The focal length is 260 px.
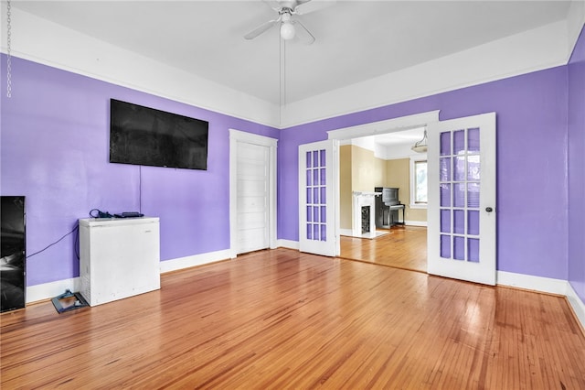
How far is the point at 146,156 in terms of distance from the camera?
3523 millimetres

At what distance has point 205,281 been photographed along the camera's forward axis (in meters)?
3.41

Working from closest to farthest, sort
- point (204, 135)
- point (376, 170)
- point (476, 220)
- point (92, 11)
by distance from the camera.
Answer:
point (92, 11)
point (476, 220)
point (204, 135)
point (376, 170)

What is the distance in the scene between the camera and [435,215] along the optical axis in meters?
3.59

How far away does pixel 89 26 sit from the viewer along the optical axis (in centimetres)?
293

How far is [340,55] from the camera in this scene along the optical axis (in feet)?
11.7

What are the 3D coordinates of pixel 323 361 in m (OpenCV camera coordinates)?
(0.20, 1.10, 1.73)

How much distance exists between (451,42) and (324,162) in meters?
2.48

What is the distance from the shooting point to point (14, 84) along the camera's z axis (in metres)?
2.64

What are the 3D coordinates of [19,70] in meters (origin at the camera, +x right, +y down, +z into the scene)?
(-2.79, -1.27, 2.67)

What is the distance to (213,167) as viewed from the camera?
4.37m

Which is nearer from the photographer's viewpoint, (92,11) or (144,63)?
(92,11)

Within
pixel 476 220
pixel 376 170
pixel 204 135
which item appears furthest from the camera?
pixel 376 170

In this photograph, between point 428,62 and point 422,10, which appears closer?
point 422,10

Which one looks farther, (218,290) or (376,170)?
(376,170)

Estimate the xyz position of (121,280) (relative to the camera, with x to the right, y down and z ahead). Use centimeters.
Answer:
(-185, 92, 281)

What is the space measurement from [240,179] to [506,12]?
425 centimetres

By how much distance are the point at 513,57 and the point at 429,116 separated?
3.45 ft

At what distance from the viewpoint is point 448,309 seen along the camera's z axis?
8.26 feet

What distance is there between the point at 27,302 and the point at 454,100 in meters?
5.48

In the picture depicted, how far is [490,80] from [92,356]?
15.8ft

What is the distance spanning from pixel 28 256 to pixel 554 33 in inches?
240

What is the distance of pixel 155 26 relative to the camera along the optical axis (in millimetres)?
2947
